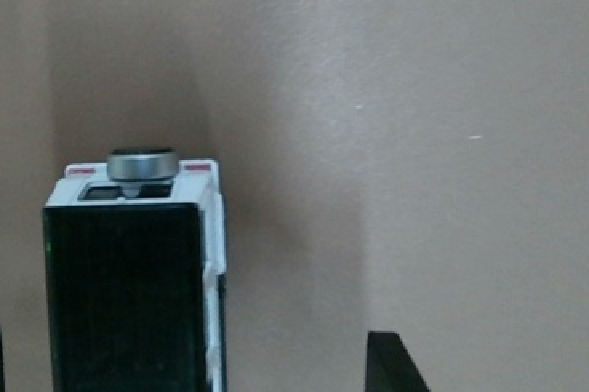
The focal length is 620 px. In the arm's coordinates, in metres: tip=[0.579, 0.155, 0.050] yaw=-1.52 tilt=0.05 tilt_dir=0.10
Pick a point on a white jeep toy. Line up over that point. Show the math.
White jeep toy: pixel (135, 319)
Where the gripper would land: (190, 346)
Gap right in the image ≈ -0.012 m
Gap up in the image ≈ 0.013 m
Image right, in the arm's axes = (cos(yaw), sin(yaw)) = (cos(-1.52), sin(-1.52)) = (0.051, -0.999)
Image up, in the arm's axes = (-sin(yaw), cos(yaw)) = (0.999, 0.051)
Move = gap right * image right + gap up * image up = -0.012 * (0.051, -0.999) + 0.013 * (0.999, 0.051) = (0.012, 0.013) m
Target = tip + move = (0.579, 0.155) + (0.012, 0.013) = (0.591, 0.168) m
Length of the move = sqrt(0.012^2 + 0.013^2) = 0.018 m
Already lined up (within 0.02 m)? 0.018 < 0.02, so yes
